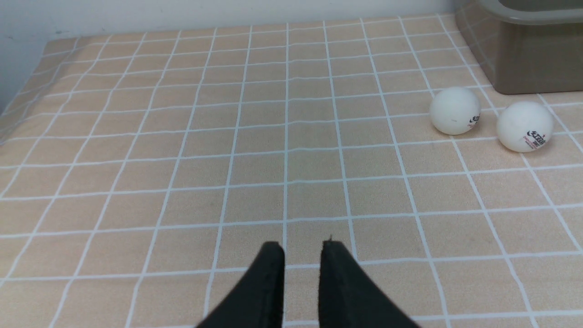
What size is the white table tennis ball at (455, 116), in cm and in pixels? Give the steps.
Physical size ≈ 3.9 cm
Opposite edges: (455, 87), (455, 134)
Apparent size = 134 - 87 = 47 px
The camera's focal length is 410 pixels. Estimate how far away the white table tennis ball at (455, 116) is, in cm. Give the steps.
Depth = focal length · physical size / apparent size = 410 · 3.9 / 47 = 34.0 cm
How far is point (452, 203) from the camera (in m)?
0.304
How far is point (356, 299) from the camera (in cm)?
8.4
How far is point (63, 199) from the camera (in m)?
0.337
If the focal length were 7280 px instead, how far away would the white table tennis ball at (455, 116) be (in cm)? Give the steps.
Depth = focal length · physical size / apparent size = 7280 · 3.9 / 47 = 604.1 cm
